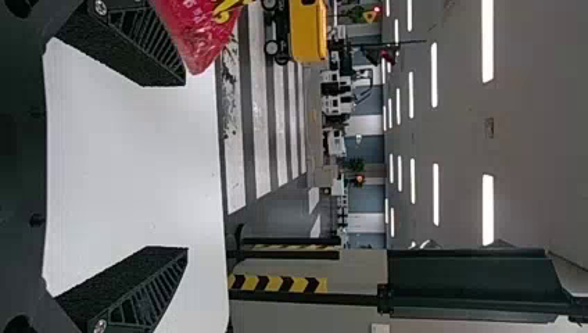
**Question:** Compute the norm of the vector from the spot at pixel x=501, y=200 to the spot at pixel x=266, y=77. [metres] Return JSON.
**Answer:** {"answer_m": 3.10}

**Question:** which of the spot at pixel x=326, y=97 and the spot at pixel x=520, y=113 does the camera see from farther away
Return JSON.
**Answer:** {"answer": "spot at pixel x=326, y=97"}

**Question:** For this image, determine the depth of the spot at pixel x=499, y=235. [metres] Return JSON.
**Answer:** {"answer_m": 3.47}

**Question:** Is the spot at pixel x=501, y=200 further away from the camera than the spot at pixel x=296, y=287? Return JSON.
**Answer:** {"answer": true}

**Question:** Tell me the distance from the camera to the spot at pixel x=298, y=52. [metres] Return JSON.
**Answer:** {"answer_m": 3.58}

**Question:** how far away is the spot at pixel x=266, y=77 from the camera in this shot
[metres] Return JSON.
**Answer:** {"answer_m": 3.66}

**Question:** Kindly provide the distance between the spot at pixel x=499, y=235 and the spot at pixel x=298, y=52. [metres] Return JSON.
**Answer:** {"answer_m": 3.19}

